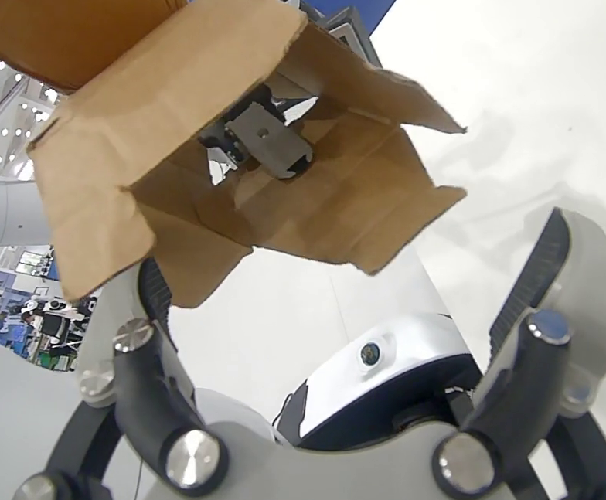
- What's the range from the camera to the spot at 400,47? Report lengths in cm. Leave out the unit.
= 54.3
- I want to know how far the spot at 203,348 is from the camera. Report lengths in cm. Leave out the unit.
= 242.7
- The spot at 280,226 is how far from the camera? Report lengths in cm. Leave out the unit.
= 16.6
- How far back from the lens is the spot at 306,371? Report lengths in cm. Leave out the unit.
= 159.4
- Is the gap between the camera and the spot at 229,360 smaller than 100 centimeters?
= no
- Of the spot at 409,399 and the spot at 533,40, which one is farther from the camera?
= spot at 409,399
